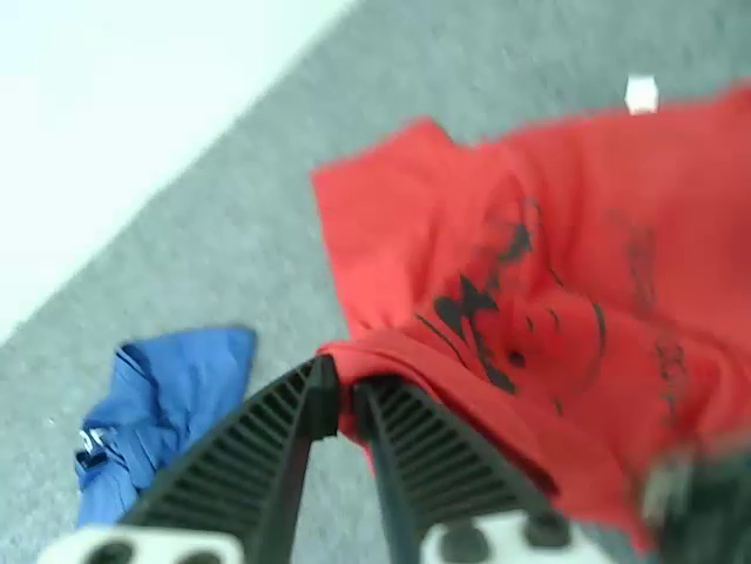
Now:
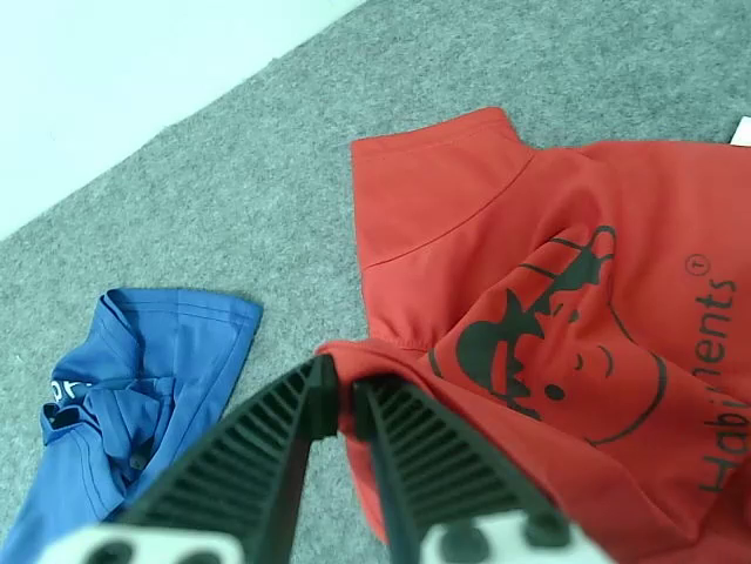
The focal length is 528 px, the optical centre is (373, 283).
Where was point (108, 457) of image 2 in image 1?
[137, 490]
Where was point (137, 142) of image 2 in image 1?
[129, 212]
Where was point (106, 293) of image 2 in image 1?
[120, 347]
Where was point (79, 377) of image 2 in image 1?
[104, 425]
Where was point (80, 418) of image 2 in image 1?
[108, 459]
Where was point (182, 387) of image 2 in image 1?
[195, 417]
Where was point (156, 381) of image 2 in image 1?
[172, 416]
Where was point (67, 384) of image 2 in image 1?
[95, 434]
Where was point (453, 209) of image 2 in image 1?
[403, 212]
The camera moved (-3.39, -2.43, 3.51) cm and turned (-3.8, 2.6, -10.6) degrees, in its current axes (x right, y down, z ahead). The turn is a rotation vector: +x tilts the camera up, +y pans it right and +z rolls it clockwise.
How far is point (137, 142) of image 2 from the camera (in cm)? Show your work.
Match in image 1: (129, 212)
Lens distortion: small
With the camera's turn undone = (129, 212) rotated by (3.8, -2.6, 10.6) degrees = (117, 126)
Parallax in x = 117 − 137 = -20 px
Pixels from centre = 117 − 373 = -256 px
Depth = (focal length × move right − pixels from centre × move ahead) ÷ parallax = (528 × (-3.39) − (-256) × 3.51) ÷ (-20) = (-1789.92 − (-898.56)) ÷ (-20) = -891.36 ÷ (-20) = 44.6 cm
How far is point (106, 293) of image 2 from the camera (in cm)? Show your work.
Match in image 1: (120, 347)
Lens distortion: small
With the camera's turn undone = (120, 347) rotated by (3.8, -2.6, 10.6) degrees = (86, 262)
Parallax in y = 262 − 293 = -31 px
Pixels from centre = 262 − 283 = -21 px
Depth = (focal length × move down − pixels from centre × move ahead) ÷ parallax = (528 × (-2.43) − (-21) × 3.51) ÷ (-31) = (-1283.04 − (-73.71)) ÷ (-31) = -1209.33 ÷ (-31) = 39.0 cm
